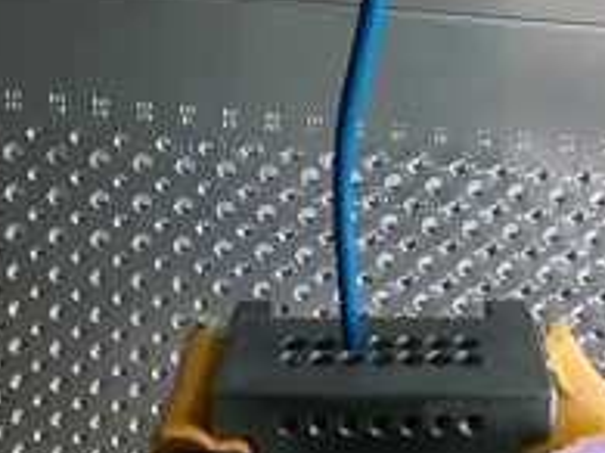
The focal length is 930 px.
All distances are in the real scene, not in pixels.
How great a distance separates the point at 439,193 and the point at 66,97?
180 millimetres

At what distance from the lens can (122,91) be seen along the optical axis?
44.1 cm

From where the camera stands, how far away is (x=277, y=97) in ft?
1.435

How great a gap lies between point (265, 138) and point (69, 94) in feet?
0.303

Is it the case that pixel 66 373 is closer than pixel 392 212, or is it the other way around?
pixel 392 212

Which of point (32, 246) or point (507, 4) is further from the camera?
point (32, 246)

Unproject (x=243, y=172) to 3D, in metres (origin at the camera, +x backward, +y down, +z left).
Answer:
(-0.449, -0.026, 0.028)

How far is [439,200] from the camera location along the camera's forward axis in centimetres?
44.7

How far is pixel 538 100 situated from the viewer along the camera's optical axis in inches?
16.92

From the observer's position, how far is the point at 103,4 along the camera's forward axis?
0.429m

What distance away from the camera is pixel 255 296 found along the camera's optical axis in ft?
1.539

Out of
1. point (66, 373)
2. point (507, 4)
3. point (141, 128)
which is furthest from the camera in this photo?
point (66, 373)

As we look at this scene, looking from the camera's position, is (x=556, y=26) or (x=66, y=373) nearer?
(x=556, y=26)

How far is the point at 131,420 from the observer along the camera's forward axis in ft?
1.623

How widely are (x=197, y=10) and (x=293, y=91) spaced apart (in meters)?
0.056

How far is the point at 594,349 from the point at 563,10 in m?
0.170

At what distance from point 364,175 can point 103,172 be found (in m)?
0.124

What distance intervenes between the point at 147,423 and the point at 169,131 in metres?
0.156

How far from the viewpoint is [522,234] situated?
0.450m

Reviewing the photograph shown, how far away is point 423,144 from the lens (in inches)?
17.31

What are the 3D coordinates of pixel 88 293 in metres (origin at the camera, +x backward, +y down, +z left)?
(-0.472, 0.033, 0.106)

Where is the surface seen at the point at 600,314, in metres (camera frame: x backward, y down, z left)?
(-0.460, 0.044, -0.149)

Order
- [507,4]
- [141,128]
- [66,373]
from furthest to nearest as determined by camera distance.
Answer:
[66,373]
[141,128]
[507,4]
